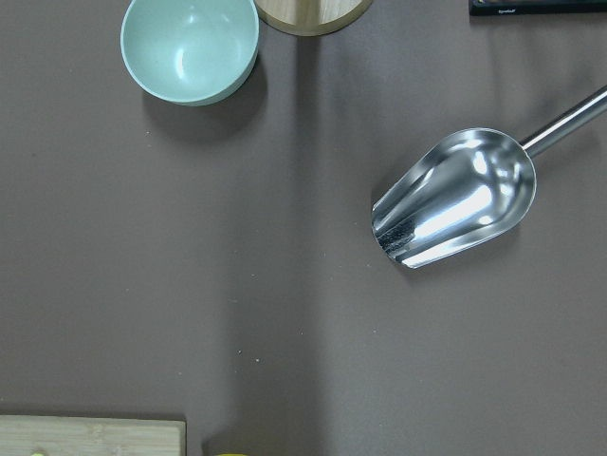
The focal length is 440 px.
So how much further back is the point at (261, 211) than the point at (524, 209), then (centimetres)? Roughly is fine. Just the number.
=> 6
